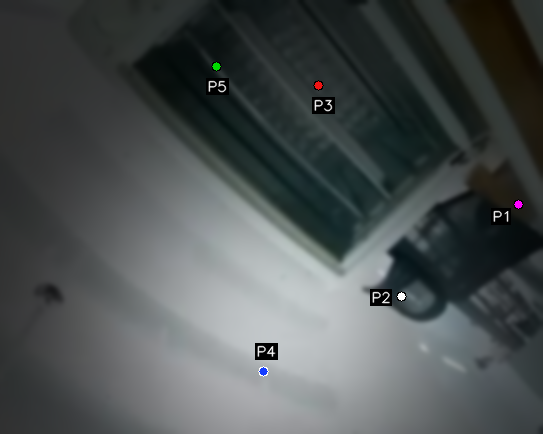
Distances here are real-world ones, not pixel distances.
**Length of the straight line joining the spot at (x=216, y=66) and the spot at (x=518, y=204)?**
471 mm.

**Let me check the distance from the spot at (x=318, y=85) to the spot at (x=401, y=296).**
773 mm.

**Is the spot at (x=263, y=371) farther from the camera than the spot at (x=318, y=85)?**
Yes.

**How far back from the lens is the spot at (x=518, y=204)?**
359 mm.

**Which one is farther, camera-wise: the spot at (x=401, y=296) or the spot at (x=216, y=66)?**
The spot at (x=401, y=296).

